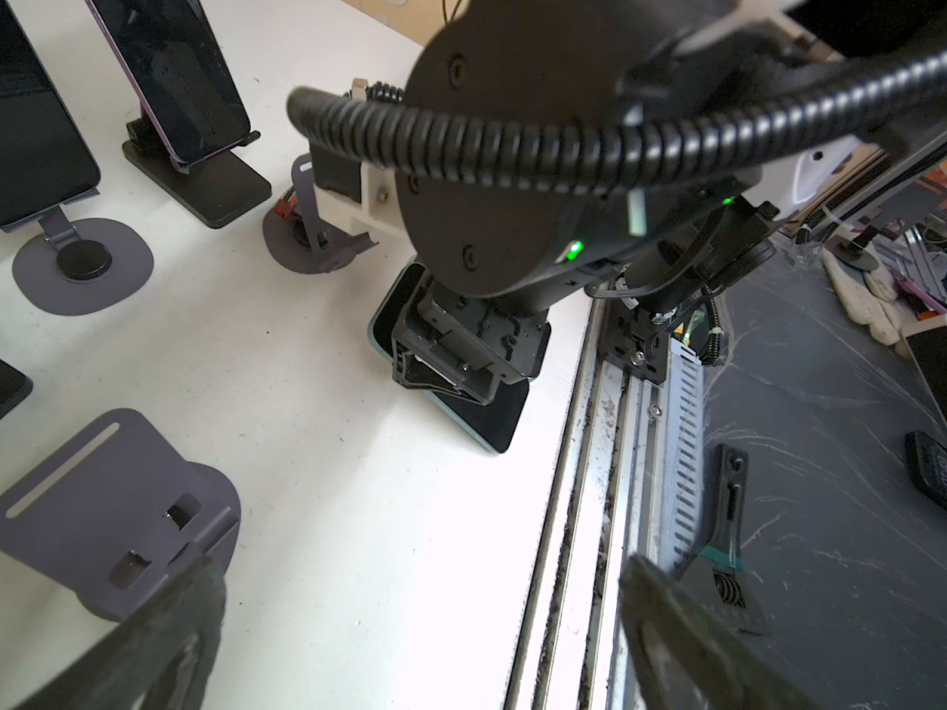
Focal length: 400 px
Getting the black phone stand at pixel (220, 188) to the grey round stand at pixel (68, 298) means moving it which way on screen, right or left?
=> left
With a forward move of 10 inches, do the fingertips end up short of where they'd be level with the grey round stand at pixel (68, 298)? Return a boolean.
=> false
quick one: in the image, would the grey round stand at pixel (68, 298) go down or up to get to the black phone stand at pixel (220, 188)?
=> up
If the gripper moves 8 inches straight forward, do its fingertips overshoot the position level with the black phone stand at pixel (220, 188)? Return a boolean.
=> false
